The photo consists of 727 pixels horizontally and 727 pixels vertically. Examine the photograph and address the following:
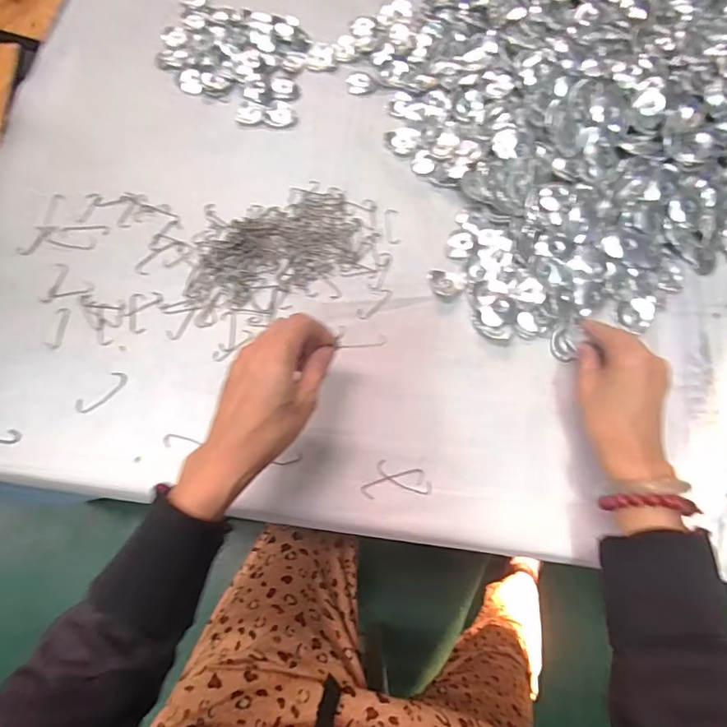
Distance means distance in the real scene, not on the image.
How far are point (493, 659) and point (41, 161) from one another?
31.62 inches

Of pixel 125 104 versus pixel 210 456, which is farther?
pixel 125 104

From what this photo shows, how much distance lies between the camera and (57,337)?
0.466 m

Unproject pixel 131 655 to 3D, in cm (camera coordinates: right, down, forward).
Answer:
(-13.0, 16.4, 27.4)

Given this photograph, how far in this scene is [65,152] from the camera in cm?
53.1

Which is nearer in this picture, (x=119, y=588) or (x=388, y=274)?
(x=119, y=588)

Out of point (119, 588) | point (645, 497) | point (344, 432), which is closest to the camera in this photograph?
point (119, 588)

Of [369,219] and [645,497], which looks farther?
[369,219]

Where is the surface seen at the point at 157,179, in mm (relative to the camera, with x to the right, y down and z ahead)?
(-223, -199, 529)

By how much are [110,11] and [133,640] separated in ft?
2.325

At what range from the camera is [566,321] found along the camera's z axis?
471 millimetres

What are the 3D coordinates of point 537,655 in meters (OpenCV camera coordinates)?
(0.283, 0.476, 0.794)

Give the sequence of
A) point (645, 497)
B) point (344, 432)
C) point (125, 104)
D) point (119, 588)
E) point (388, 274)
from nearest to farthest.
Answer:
point (119, 588)
point (645, 497)
point (344, 432)
point (388, 274)
point (125, 104)

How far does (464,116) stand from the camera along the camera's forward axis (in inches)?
21.36

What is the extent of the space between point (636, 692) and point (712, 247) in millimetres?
431

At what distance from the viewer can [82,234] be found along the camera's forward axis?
1.658 feet

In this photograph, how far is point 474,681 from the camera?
59.1cm

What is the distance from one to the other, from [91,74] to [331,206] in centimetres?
33.5

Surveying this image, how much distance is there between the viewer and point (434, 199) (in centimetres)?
53.1

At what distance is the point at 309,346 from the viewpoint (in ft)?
1.246

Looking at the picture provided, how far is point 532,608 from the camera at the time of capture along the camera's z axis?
0.932 m

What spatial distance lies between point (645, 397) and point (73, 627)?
0.405 metres

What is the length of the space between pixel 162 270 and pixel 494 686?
606 millimetres
